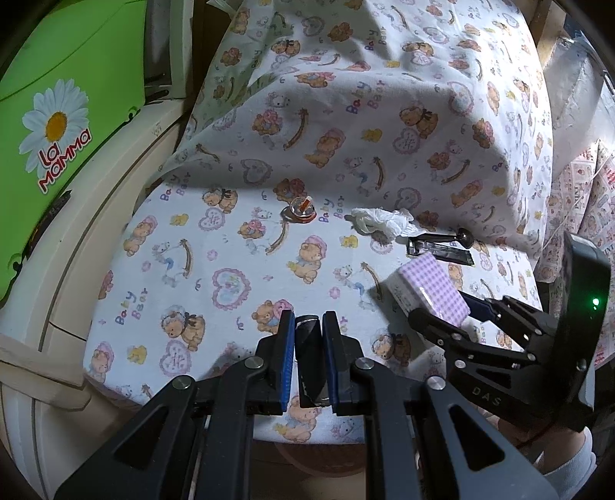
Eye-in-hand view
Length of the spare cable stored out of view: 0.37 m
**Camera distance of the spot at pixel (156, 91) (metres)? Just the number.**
0.285

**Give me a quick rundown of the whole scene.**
A white cloth printed with cartoon bears is draped over a surface, with a few small items on it, including a roundish shiny item and a crumpled white piece. A black gripper reaches in from the bottom, and a second black gripper on the right is at a purple checked packet. A green panel with a daisy and the words "la mamma" is at the upper left.

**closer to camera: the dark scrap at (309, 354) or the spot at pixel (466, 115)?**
dark scrap at (309, 354)

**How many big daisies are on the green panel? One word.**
One

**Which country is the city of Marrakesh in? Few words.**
Morocco

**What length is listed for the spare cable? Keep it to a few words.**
0.37 m

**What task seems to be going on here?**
Grippers seem to be picking up small items from a patterned cloth.

